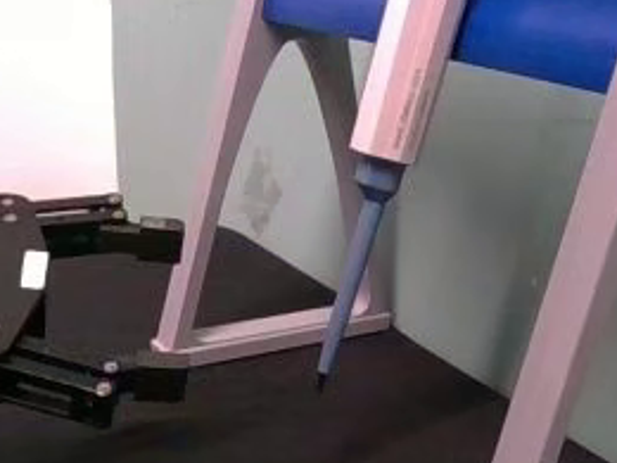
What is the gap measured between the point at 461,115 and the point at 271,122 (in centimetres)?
24.0

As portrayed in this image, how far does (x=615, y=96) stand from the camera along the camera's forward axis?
316 millimetres

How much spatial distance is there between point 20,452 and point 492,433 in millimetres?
248

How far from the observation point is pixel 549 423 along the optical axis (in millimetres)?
319

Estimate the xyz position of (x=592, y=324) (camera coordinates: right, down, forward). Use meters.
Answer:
(0.098, 0.032, 0.316)

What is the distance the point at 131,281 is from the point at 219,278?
66 mm

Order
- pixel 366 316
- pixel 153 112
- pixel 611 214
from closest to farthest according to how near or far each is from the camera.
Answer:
pixel 611 214 < pixel 366 316 < pixel 153 112

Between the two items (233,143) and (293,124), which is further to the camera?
(293,124)

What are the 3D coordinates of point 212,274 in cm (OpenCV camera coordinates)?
(-7.4, 3.5, 74.1)

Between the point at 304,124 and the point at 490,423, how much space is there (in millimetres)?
306

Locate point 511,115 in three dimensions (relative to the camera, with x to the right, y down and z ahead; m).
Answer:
(0.115, -0.065, 0.534)

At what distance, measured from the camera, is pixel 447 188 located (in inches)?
23.07

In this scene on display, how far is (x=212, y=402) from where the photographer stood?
523 mm

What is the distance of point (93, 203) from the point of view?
38.9 centimetres

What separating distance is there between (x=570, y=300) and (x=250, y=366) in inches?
11.35

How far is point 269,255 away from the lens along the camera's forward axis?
0.785 m

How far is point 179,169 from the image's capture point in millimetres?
943

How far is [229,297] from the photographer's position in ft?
2.261

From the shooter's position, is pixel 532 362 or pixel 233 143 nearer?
pixel 532 362

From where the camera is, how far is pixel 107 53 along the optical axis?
1057 mm

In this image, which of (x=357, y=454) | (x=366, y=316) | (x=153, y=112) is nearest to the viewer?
(x=357, y=454)

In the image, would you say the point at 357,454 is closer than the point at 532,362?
No

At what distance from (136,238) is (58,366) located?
0.081 m
